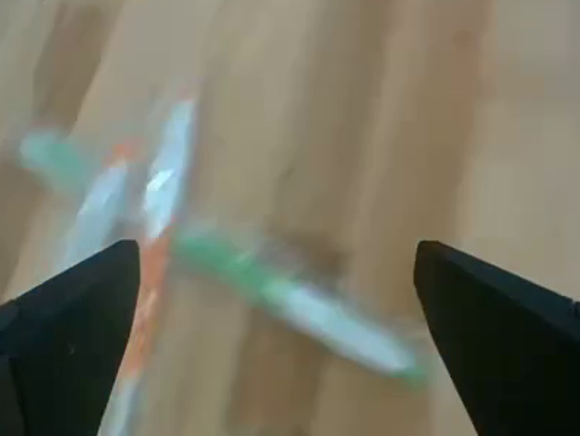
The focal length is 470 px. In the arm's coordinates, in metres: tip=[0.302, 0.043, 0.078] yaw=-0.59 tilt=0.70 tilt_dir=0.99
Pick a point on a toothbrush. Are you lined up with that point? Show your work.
Toothbrush: pixel (314, 311)
Going straight down, the gripper lands at: (269, 298)
Gap right in the image ≈ 0.018 m
Gap up in the image ≈ -0.005 m
Image right, in the arm's axes = (cos(yaw), sin(yaw)) = (cos(-0.59), sin(-0.59)) = (0.831, -0.556)
Image up, in the arm's axes = (-sin(yaw), cos(yaw)) = (0.556, 0.831)
Move = gap right * image right + gap up * image up = 0.018 * (0.831, -0.556) + (-0.005) * (0.556, 0.831) = (0.012, -0.014) m
Goal = tip + move = (0.302, 0.043) + (0.012, -0.014) = (0.314, 0.029) m
Distance to move = sqrt(0.012^2 + (-0.014)^2) = 0.018 m
Lined up (within 0.02 m)? 0.018 < 0.02, so yes
